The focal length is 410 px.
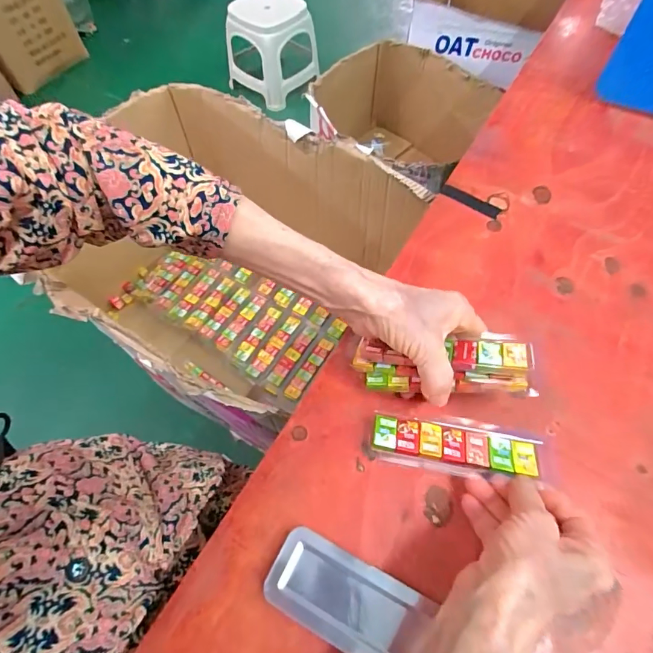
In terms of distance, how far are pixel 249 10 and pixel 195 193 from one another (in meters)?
1.699

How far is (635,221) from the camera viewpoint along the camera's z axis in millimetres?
437

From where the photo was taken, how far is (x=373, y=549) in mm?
283

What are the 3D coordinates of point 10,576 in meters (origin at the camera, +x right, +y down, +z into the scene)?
(-0.190, 0.150, 0.247)

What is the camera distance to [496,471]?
29.1 centimetres

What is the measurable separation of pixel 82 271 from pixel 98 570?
2.231 ft

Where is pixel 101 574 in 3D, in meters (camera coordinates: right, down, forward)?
(-0.157, 0.173, 0.286)

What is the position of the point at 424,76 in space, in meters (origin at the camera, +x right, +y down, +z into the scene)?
(0.337, -0.860, 1.408)

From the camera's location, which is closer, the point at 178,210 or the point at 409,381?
the point at 178,210

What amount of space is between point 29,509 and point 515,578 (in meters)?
0.316

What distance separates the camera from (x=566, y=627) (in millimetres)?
259

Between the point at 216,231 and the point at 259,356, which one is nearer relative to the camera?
the point at 216,231

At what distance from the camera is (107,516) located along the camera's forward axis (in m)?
0.310

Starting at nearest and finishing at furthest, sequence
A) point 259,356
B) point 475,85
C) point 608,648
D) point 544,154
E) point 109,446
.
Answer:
1. point 608,648
2. point 109,446
3. point 544,154
4. point 259,356
5. point 475,85

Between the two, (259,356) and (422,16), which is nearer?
(259,356)

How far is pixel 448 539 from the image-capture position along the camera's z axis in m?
0.284

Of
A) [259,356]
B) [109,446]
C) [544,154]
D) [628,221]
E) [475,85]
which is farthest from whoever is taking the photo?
[475,85]

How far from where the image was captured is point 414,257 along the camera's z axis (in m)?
0.414

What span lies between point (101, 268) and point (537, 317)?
0.793 metres

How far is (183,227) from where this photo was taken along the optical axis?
283 millimetres

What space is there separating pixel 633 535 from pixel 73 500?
40.7 centimetres

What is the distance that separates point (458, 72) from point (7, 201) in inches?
56.91

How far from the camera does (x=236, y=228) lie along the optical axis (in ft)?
0.925
